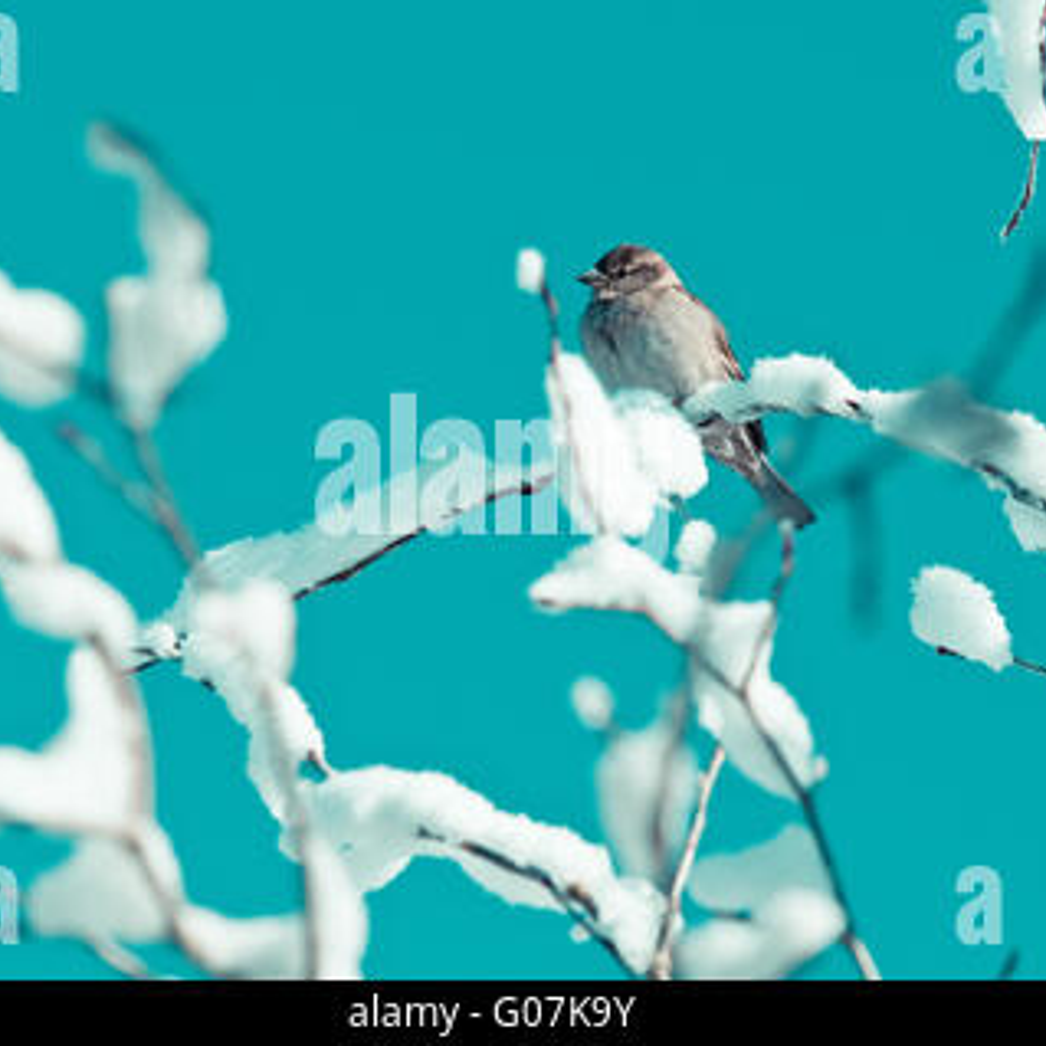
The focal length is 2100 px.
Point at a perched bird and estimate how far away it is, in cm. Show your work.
Pixel: (673, 359)
Edges: (598, 263), (804, 526)
Size in pixels = √((804 - 598)² + (526 - 263)²) = 334 px
Real size ≈ 13.5 cm
Depth = focal length · real size / size in pixels = 2100 · 13.5 / 334 = 84.9 cm
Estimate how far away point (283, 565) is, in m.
0.40
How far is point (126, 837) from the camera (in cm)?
31.1
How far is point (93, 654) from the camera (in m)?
0.31
